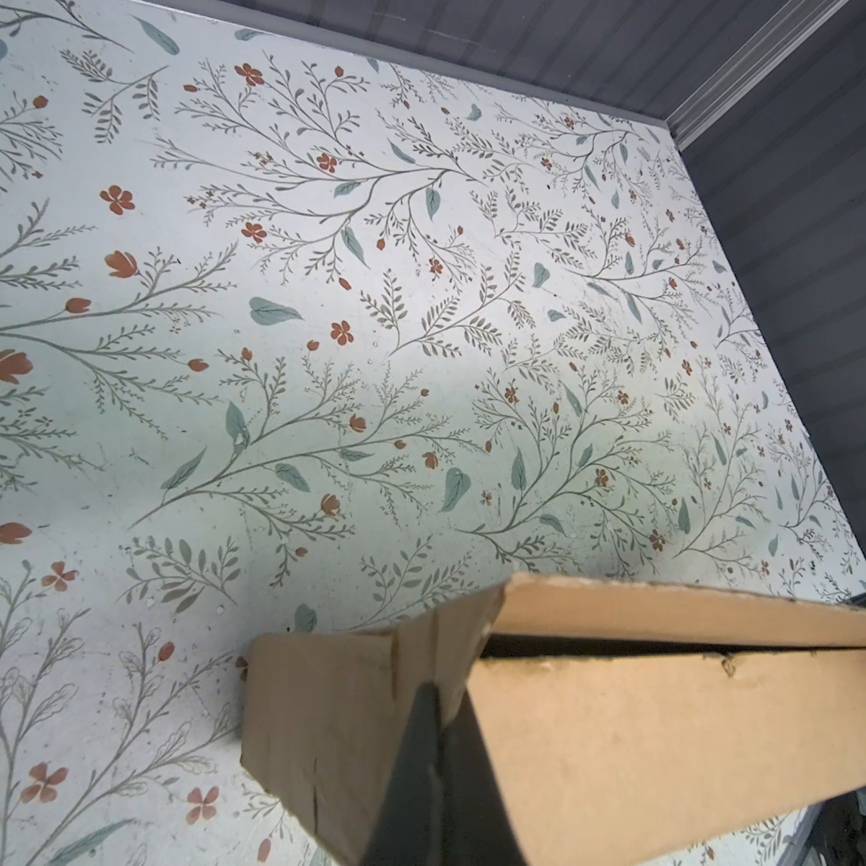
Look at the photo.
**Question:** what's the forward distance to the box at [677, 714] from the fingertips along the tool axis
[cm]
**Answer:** 2.9 centimetres

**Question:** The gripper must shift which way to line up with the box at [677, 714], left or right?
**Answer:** Right

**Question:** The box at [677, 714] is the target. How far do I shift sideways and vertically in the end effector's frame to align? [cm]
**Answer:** Right 6.9 centimetres and down 4.2 centimetres

